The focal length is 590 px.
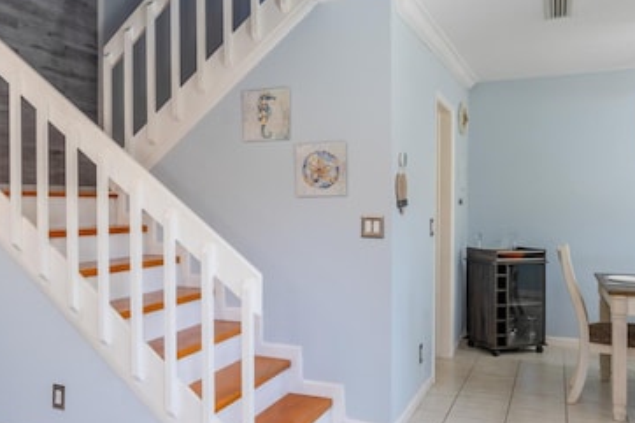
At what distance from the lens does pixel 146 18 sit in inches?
154

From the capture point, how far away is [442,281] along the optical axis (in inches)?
193

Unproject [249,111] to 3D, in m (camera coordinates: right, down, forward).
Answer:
(-0.40, -0.58, 3.41)

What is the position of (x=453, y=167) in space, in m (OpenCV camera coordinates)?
(1.08, -0.35, 4.88)

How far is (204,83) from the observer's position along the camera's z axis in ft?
11.6

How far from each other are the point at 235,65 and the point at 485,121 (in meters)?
2.98

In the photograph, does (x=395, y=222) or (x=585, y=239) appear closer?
(x=395, y=222)

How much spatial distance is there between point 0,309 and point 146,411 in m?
1.01

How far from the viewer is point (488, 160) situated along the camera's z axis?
18.4ft

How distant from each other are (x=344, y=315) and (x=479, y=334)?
2.31 metres

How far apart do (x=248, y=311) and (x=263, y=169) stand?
116 cm

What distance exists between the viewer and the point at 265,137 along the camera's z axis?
133 inches

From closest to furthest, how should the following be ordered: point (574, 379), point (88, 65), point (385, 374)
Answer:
point (385, 374) < point (574, 379) < point (88, 65)

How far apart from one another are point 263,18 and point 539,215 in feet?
10.9

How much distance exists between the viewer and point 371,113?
10.3 feet

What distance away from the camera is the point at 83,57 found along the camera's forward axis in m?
4.74

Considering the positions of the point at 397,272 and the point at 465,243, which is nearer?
the point at 397,272

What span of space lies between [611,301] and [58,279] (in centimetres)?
308

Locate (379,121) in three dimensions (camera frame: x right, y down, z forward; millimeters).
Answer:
(317, -468, 3136)

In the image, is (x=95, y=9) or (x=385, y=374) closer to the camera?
(x=385, y=374)

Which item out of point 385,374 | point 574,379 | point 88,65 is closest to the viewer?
point 385,374

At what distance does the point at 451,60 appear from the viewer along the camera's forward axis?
4.59 meters

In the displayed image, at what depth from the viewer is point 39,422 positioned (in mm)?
2850
